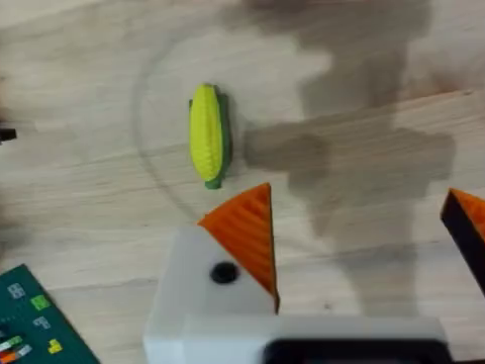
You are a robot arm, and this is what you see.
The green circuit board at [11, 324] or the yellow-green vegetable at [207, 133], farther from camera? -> green circuit board
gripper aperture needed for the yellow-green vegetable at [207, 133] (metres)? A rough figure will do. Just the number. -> 0.04
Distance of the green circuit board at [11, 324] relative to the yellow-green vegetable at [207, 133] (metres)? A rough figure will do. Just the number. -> 0.35
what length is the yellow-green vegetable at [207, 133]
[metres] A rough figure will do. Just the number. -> 0.09
